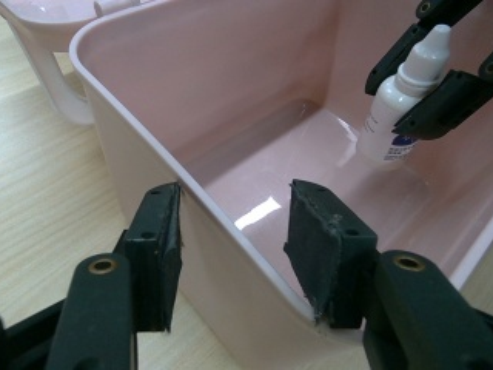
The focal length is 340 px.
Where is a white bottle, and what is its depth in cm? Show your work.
Location: (385, 147)
Opposite edges: (376, 165), (431, 29)
Size in pixels = √((431 - 376)² + (165 - 29)²) = 147 px
Physical size ≈ 7.8 cm
Depth = focal length · physical size / size in pixels = 340 · 7.8 / 147 = 18.0 cm
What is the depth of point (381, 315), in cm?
6.6
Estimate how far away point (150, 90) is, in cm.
20.4
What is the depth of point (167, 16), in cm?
18.1
